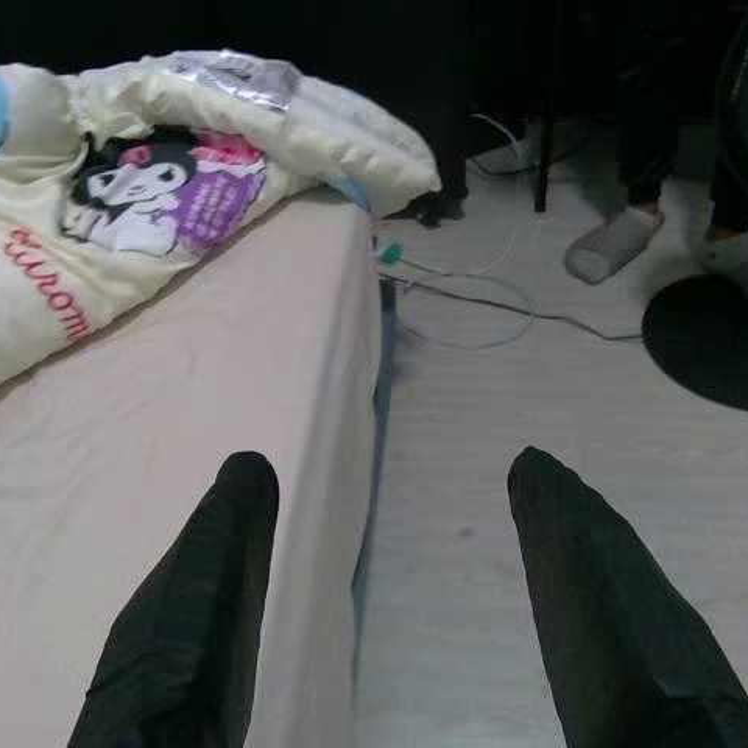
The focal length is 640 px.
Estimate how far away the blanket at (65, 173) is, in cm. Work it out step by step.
True size ~ 26.2 cm
Edge pixels: (12, 66), (132, 308)
Apparent size = sqrt((132 - 12)**2 + (308 - 66)**2) = 270 px
Distance = focal length * true size / apparent size = 640 * 26.2 / 270 = 62.1 cm
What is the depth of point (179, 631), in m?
0.07
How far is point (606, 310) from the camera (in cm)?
119.4
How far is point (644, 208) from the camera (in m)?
1.27
